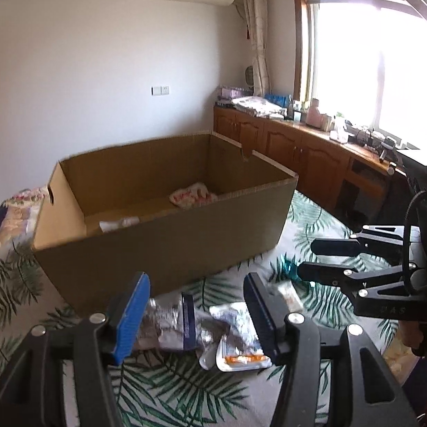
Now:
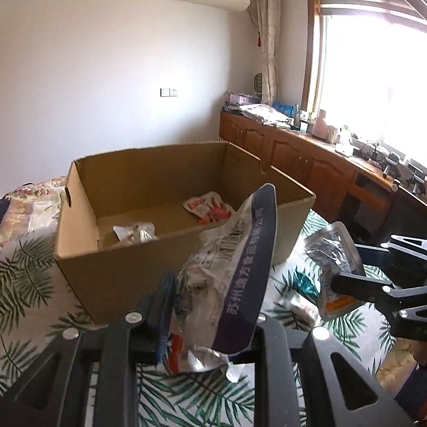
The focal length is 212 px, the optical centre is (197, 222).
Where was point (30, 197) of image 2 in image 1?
[27, 203]
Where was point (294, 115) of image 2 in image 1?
[286, 105]
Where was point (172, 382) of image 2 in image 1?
[153, 374]
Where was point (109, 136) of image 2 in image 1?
[103, 137]
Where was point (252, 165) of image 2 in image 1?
[234, 153]
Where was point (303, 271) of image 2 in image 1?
[292, 258]
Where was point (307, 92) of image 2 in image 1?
[299, 82]
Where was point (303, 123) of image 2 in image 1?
[296, 113]
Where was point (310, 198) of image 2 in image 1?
[292, 180]
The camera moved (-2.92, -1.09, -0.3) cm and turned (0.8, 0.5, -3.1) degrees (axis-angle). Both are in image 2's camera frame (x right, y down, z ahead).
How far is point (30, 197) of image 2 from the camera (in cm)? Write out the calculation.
In image 1: (27, 203)
Lens distortion: too large to triangulate
Depth ≈ 85.4 cm
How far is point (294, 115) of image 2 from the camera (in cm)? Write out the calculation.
In image 1: (286, 105)
Lens distortion: too large to triangulate
Depth ≈ 158.1 cm
